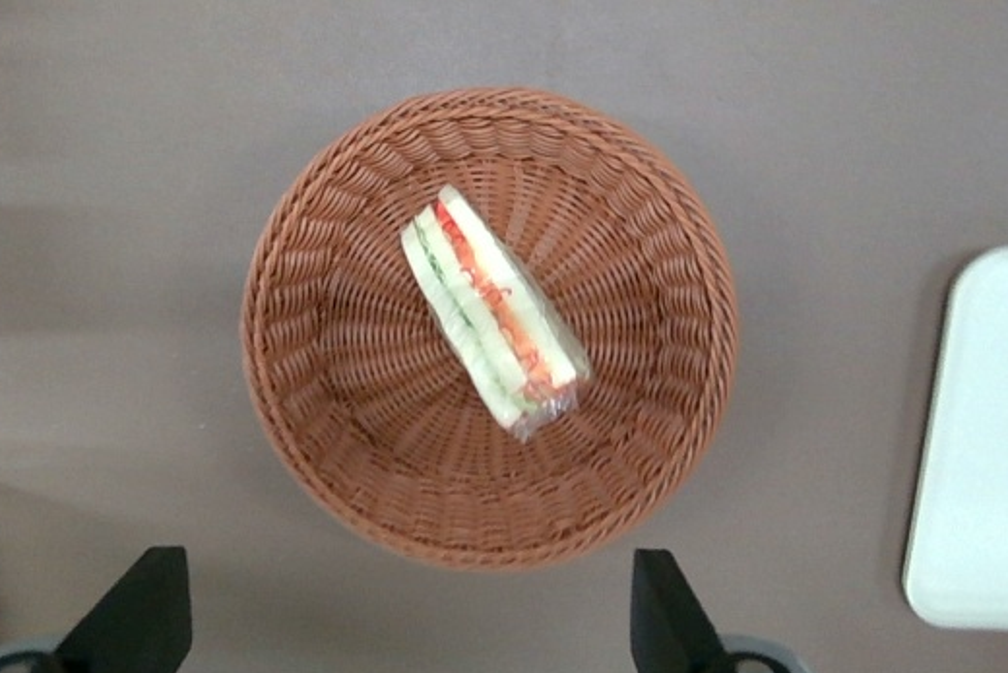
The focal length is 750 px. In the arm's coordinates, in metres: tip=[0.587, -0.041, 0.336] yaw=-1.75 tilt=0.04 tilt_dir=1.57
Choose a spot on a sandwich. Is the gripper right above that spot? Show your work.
Sandwich: pixel (495, 315)
Where the gripper would land: (462, 340)
Offset right in the image: about 0.018 m
Offset up in the image: about 0.013 m
Image right, in the arm's axes = (cos(yaw), sin(yaw)) = (cos(-1.75), sin(-1.75)) = (-0.178, -0.984)
Image up, in the arm's axes = (-sin(yaw), cos(yaw)) = (0.984, -0.178)
Move = offset right * image right + offset up * image up = 0.018 * (-0.178, -0.984) + 0.013 * (0.984, -0.178) = (0.010, -0.020) m
Goal = tip + move = (0.587, -0.041) + (0.010, -0.020) = (0.597, -0.061) m
Length of the move = sqrt(0.010^2 + (-0.020)^2) = 0.022 m
Lined up (within 0.02 m)? 0.022 >= 0.02, so no
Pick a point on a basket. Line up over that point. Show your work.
Basket: pixel (315, 408)
Where the gripper would land: (462, 340)
Offset right in the image: about -0.099 m
Offset up in the image: about -0.059 m
Image right, in the arm's axes = (cos(yaw), sin(yaw)) = (cos(-1.75), sin(-1.75)) = (-0.178, -0.984)
Image up, in the arm's axes = (-sin(yaw), cos(yaw)) = (0.984, -0.178)
Move = offset right * image right + offset up * image up = -0.099 * (-0.178, -0.984) + (-0.059) * (0.984, -0.178) = (-0.040, 0.108) m
Goal = tip + move = (0.587, -0.041) + (-0.040, 0.108) = (0.547, 0.067) m
Length of the move = sqrt((-0.040)^2 + 0.108^2) = 0.115 m
Already lined up (within 0.02 m)? 0.115 >= 0.02, so no
